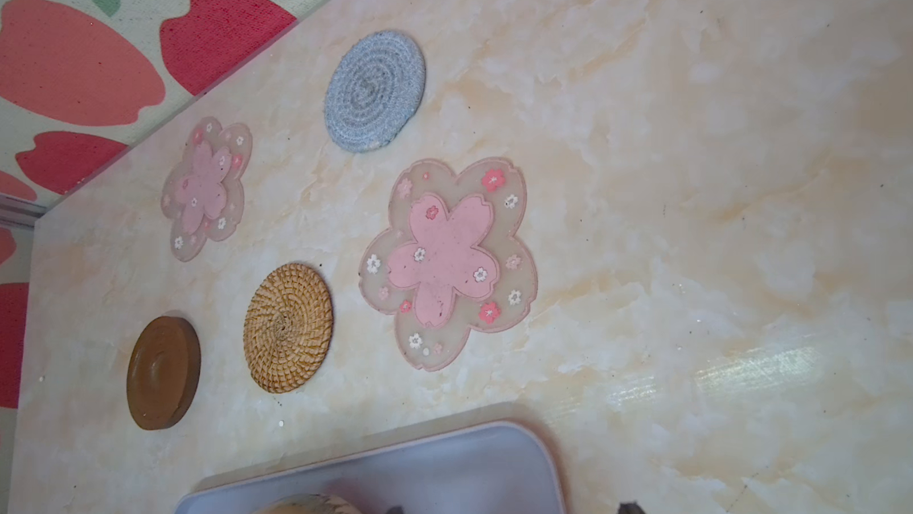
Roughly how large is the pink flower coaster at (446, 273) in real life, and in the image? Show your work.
Real size ~ 14.6 cm
Opposite edges: (433, 160), (457, 354)
Apparent size = sqrt((457 - 433)**2 + (354 - 160)**2) = 195 px
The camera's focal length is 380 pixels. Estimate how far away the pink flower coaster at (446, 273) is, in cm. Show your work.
Depth = focal length * real size / apparent size = 380 * 14.6 / 195 = 28.5 cm
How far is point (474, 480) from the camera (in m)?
0.253
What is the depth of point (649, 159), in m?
0.240
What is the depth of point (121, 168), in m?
0.509
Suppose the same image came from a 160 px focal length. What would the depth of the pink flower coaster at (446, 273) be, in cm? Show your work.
Depth = focal length * real size / apparent size = 160 * 14.6 / 195 = 12.0 cm
